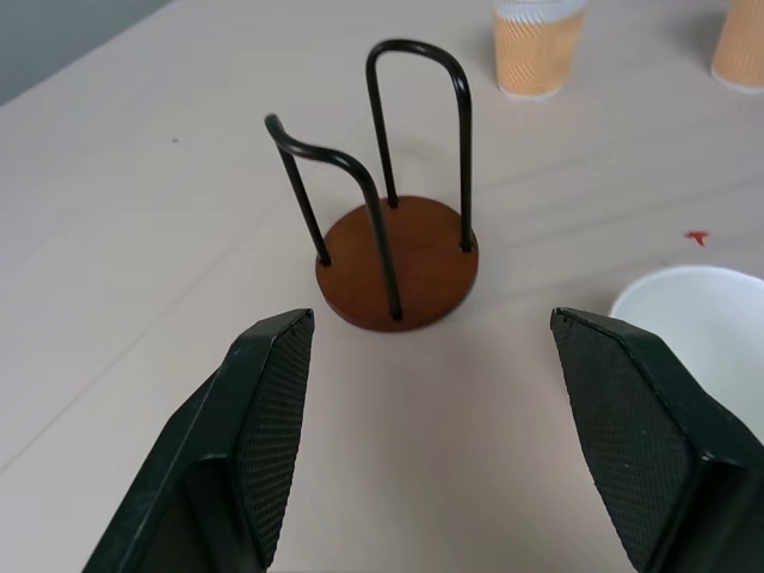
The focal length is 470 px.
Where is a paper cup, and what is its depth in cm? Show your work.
Position in the image: (537, 30)
Edge pixels: (496, 50), (573, 50)
Size in the image = 573 − 496 = 77 px
Actual size ≈ 5.6 cm
Distance = focal length × actual size / size in the image = 470 × 5.6 / 77 = 34.2 cm
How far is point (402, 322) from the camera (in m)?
0.28
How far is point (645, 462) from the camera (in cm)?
6.8
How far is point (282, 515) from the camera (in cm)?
7.7
